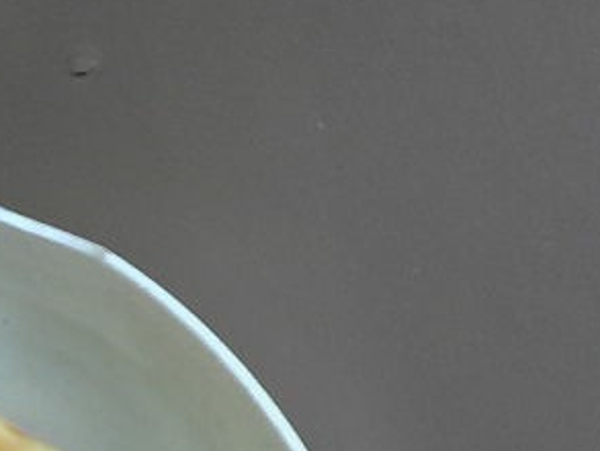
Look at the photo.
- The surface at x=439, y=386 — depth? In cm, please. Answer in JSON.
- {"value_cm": 17.2}
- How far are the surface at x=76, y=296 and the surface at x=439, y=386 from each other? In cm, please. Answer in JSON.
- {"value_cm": 6.8}
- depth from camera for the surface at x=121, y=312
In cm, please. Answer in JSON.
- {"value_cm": 17.8}
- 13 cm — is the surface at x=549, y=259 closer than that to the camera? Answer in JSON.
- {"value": false}
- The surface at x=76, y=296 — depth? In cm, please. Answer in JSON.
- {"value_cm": 17.9}
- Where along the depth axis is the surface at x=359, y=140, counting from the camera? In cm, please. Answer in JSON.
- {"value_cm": 17.5}
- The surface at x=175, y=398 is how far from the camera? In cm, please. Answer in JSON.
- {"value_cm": 17.6}
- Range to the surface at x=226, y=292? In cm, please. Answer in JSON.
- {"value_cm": 17.9}
